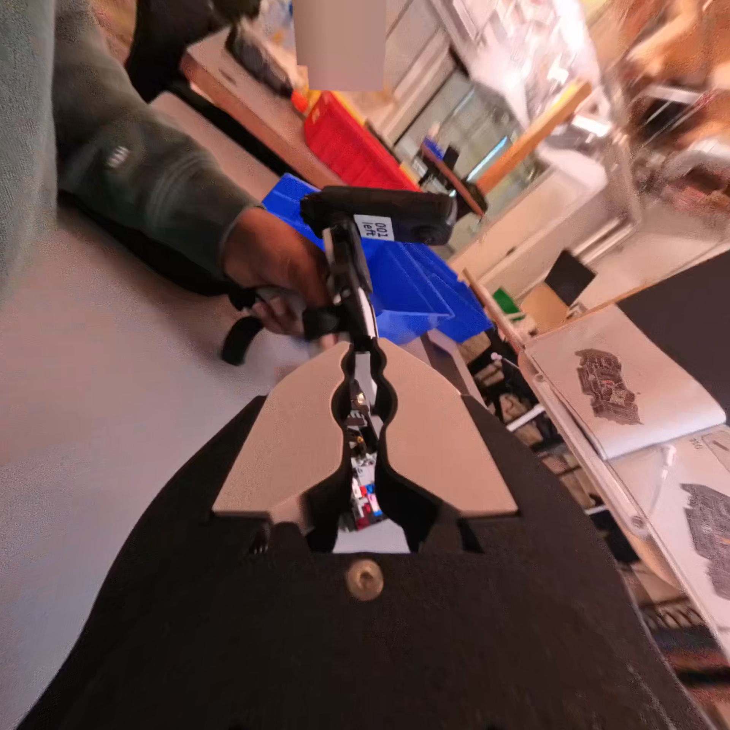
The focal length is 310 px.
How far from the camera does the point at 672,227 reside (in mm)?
4008

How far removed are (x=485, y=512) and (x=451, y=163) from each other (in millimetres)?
3469

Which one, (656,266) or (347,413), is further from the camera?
(656,266)

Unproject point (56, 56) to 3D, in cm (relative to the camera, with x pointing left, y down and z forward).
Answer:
(19.4, -19.4, 19.2)

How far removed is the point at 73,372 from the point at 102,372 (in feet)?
0.045

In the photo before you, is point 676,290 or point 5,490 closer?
point 5,490

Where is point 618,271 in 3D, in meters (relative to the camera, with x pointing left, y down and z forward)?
(-3.570, -1.317, 4.321)

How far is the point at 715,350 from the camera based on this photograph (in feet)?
1.207

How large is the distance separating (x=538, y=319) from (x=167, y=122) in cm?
223.7

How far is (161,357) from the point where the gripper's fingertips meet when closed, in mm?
177

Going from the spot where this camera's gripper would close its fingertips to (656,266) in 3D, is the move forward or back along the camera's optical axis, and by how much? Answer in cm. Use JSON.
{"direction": "forward", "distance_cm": 386.9}

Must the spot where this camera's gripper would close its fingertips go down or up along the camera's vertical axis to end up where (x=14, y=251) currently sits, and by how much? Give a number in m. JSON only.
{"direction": "up", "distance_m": 0.053}

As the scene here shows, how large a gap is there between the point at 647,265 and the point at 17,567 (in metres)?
5.758

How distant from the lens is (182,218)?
22.7cm

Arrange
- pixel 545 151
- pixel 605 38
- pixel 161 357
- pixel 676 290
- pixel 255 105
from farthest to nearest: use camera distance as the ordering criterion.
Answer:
pixel 545 151 > pixel 605 38 > pixel 255 105 > pixel 676 290 > pixel 161 357

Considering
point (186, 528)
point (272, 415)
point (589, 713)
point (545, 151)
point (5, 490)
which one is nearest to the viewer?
point (589, 713)

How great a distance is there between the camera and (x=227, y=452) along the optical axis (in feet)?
0.250

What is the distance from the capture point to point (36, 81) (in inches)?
5.70

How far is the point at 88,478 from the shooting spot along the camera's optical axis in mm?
165

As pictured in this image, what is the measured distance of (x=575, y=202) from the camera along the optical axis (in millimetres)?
4416

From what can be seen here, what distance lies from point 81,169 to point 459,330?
77.7 centimetres

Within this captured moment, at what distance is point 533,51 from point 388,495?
5822mm

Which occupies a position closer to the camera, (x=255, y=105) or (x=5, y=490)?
(x=5, y=490)

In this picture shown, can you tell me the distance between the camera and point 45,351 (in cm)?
18.2

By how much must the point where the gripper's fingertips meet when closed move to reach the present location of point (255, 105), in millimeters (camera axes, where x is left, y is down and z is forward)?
(211, -494, 447)

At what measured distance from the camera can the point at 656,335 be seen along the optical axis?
1.301ft

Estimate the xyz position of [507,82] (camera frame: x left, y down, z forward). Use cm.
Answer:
(-204.6, -405.2, 439.0)
